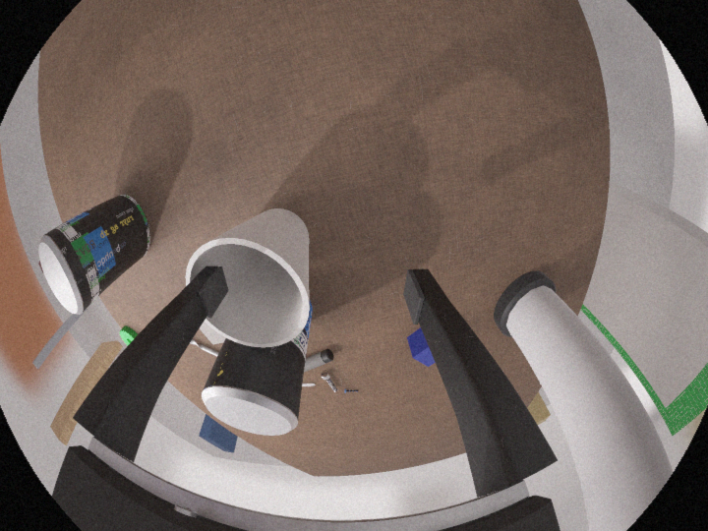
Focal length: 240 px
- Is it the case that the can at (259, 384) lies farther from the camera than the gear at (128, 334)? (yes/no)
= No
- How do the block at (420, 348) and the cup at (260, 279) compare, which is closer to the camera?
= cup
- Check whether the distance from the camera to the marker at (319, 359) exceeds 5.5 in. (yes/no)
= Yes
